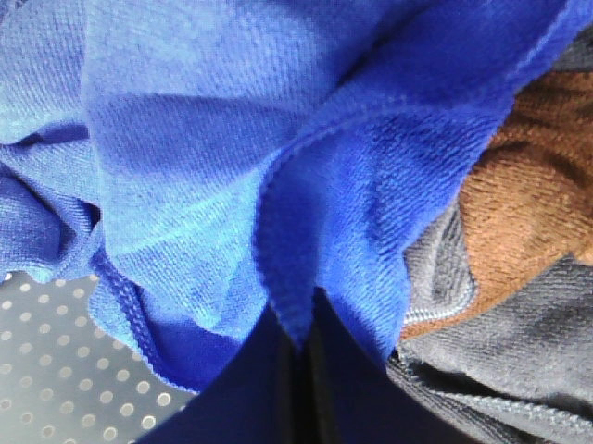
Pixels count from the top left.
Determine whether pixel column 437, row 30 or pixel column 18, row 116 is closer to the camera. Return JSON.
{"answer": "pixel column 437, row 30"}
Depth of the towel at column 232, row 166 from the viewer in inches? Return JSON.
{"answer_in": 5}
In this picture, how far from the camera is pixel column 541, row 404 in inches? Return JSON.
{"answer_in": 6}
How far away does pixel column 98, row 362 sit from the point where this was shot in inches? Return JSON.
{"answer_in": 8}
